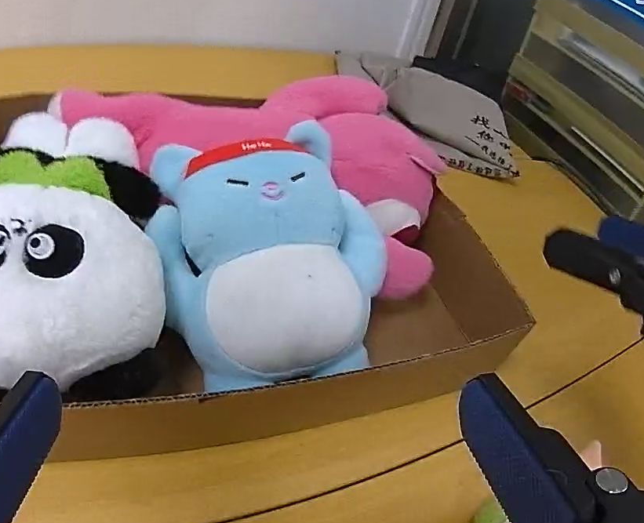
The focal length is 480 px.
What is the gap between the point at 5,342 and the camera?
217mm

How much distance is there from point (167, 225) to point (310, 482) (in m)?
0.204

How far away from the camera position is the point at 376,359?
397 millimetres

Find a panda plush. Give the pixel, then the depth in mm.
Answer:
(31, 274), 226 mm

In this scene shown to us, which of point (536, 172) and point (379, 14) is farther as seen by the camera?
point (379, 14)

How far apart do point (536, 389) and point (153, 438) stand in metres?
0.350

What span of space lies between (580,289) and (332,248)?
0.417m

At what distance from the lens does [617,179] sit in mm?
767

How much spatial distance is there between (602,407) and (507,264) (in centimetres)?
21.2

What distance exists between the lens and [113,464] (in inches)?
10.80

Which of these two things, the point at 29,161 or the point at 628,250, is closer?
the point at 628,250

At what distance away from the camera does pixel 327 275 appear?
0.316 meters

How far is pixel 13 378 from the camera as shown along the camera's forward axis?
227 millimetres

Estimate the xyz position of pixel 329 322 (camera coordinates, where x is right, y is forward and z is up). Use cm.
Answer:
(0.5, 31.0, -3.9)

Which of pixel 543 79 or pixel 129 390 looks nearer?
pixel 129 390

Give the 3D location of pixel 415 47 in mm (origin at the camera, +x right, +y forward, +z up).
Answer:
(230, 1040, 493)

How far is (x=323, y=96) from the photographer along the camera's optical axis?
47.4cm

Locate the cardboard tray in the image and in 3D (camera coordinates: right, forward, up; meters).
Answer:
(346,400), at (0.018, 0.318, -0.094)

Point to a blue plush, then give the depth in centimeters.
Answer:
(267,266), 30.1 centimeters

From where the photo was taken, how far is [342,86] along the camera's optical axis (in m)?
0.489
